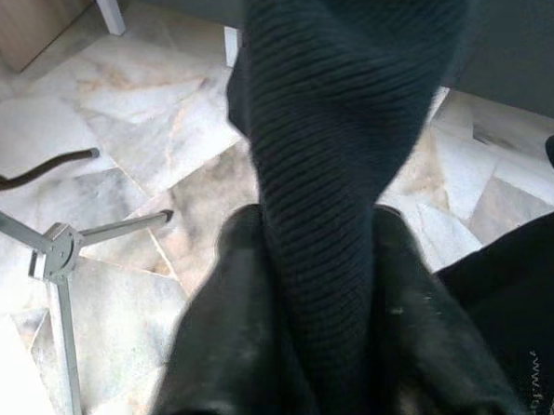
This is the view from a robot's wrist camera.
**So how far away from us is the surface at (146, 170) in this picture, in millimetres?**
892 mm.

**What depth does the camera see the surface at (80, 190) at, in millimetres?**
855 mm.

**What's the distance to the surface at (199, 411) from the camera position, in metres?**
0.061 m.

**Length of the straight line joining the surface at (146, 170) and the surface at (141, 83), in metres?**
0.280 m.

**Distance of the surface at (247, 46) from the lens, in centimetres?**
6.4 cm.

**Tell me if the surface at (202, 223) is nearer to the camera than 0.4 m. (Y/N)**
N.

